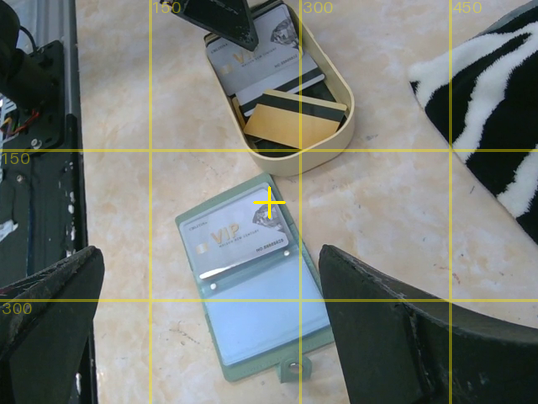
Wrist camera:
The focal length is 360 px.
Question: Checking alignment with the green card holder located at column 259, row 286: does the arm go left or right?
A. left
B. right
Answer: B. right

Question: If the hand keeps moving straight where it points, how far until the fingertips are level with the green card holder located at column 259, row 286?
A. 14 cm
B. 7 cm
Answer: B. 7 cm

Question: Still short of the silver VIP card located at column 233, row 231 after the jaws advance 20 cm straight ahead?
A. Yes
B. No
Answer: B. No

